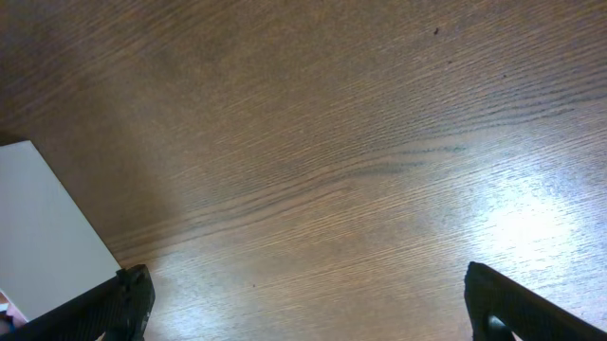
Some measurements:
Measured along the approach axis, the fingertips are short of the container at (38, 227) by 15 cm.
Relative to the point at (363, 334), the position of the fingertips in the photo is higher.
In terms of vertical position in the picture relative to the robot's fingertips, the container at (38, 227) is further up.
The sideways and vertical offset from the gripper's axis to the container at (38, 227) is 23 cm to the left and 9 cm down.
